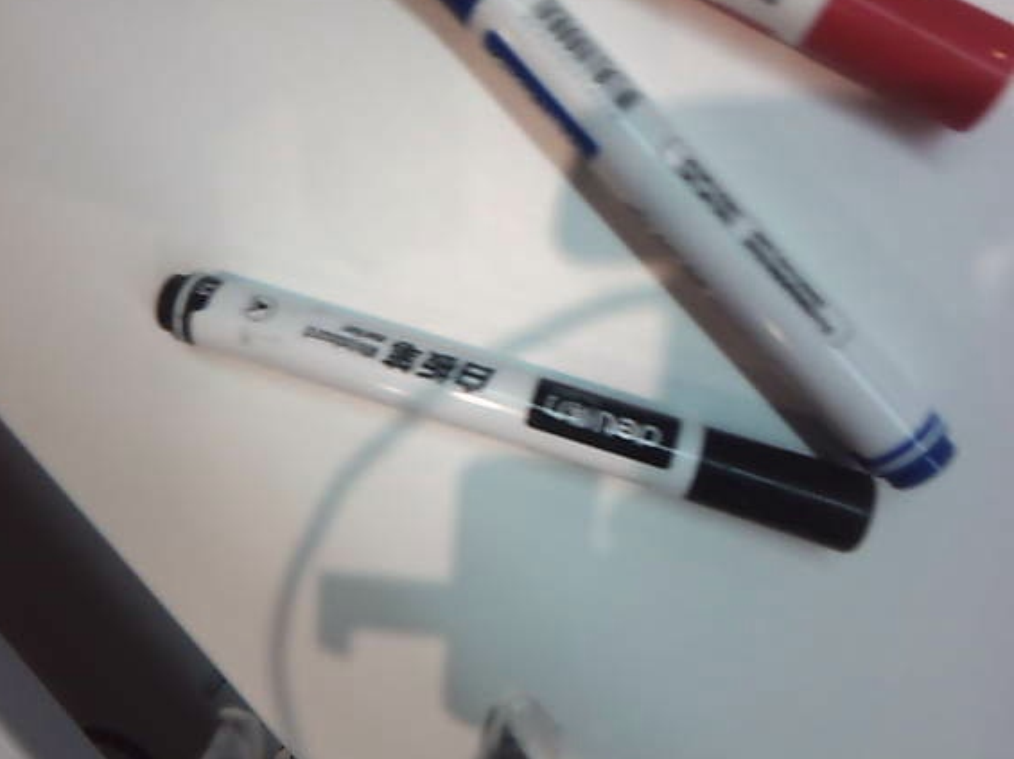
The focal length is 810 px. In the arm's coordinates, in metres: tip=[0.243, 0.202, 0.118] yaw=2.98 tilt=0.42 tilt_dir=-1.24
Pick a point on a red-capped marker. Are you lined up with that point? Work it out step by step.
Red-capped marker: at (919, 45)
Where the gripper would land: (494, 507)
Gap right in the image ~ 0.068 m
Gap up in the image ~ 0.086 m
Image right, in the arm's axes = (cos(yaw), sin(yaw)) = (cos(2.98), sin(2.98)) = (-0.987, 0.161)
Image up, in the arm's axes = (-sin(yaw), cos(yaw)) = (-0.161, -0.987)
Move = gap right * image right + gap up * image up = 0.068 * (-0.987, 0.161) + 0.086 * (-0.161, -0.987) = (-0.081, -0.074) m
New position = tip + move = (0.243, 0.202) + (-0.081, -0.074) = (0.162, 0.128) m
Distance to move = sqrt((-0.081)**2 + (-0.074)**2) = 0.110 m
Lined up (within 0.02 m)? 0.110 >= 0.02, so no
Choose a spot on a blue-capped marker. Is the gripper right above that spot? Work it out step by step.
Blue-capped marker: at (621, 133)
Where the gripper would land: (494, 507)
Gap right in the image ~ 0.022 m
Gap up in the image ~ 0.074 m
Image right, in the arm's axes = (cos(yaw), sin(yaw)) = (cos(2.98), sin(2.98)) = (-0.987, 0.161)
Image up, in the arm's axes = (-sin(yaw), cos(yaw)) = (-0.161, -0.987)
Move = gap right * image right + gap up * image up = 0.022 * (-0.987, 0.161) + 0.074 * (-0.161, -0.987) = (-0.034, -0.069) m
New position = tip + move = (0.243, 0.202) + (-0.034, -0.069) = (0.209, 0.133) m
Distance to move = sqrt((-0.034)**2 + (-0.069)**2) = 0.077 m
Lined up (within 0.02 m)? 0.077 >= 0.02, so no
